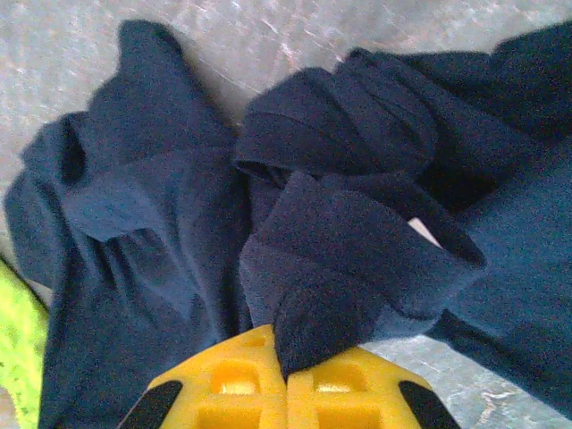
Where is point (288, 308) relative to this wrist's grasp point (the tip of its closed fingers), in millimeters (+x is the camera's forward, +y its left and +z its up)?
(-9, 1, 12)

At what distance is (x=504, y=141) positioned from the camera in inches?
5.53

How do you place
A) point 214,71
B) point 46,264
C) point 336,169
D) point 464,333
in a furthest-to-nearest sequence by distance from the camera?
point 46,264 > point 214,71 > point 464,333 > point 336,169

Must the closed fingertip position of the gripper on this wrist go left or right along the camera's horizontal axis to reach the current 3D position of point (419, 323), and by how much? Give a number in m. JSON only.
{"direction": "right", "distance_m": 0.036}

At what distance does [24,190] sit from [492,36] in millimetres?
461

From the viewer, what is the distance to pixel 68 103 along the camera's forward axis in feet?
1.014

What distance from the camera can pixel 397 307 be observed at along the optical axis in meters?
0.091

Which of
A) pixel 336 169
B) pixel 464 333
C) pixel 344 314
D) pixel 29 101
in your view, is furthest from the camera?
pixel 29 101

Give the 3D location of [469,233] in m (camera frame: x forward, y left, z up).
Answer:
(0.143, -0.074, -0.009)

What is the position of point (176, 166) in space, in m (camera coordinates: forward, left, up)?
(0.192, 0.062, 0.025)

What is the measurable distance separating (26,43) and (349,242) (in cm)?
37.2

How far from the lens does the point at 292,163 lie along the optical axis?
15.0cm

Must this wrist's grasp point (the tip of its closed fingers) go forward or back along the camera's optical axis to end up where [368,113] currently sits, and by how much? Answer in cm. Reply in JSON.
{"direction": "forward", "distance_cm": 5.3}

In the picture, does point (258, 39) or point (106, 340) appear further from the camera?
point (106, 340)

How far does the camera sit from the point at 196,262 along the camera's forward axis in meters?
0.186

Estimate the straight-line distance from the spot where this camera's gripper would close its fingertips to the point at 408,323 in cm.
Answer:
3.2

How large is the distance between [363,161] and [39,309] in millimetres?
528

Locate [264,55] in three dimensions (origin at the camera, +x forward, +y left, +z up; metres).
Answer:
(0.195, 0.014, 0.087)

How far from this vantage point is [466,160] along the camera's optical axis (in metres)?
0.148

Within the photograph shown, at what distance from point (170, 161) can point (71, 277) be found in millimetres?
244

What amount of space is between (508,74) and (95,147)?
0.245 meters

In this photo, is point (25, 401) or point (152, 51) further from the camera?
point (25, 401)

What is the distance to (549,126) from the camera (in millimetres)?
138

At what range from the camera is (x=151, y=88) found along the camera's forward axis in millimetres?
226

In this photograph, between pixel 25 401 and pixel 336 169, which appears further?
pixel 25 401

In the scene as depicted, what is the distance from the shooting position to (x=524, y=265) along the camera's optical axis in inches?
5.77
